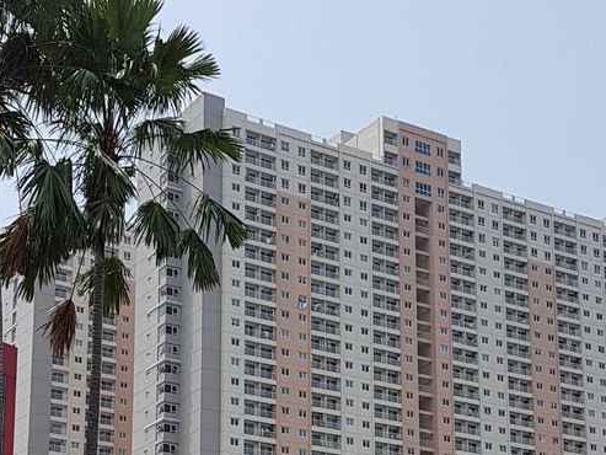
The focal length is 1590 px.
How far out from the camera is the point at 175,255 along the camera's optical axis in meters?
25.2

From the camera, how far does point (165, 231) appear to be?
25024 mm

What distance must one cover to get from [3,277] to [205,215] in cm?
337

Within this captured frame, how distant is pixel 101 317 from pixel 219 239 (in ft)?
8.66

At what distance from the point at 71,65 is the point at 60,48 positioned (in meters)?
0.32

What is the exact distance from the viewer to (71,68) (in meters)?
24.6

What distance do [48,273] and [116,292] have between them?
1818mm

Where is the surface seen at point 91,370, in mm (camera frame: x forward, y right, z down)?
(25230, -3350, 2270)

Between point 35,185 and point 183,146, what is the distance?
3.20 m

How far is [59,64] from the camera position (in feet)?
81.2

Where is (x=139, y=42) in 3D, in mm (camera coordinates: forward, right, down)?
(24864, -2555, -2892)

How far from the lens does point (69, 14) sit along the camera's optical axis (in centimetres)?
2471

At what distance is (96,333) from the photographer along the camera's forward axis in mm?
24271

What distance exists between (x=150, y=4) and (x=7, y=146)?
3.38 m

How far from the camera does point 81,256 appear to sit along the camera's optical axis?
81.7ft

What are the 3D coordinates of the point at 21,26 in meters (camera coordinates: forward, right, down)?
(24.63, -4.35, -3.11)

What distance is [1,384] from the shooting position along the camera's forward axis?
23.9 m

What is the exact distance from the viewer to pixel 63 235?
76.7ft
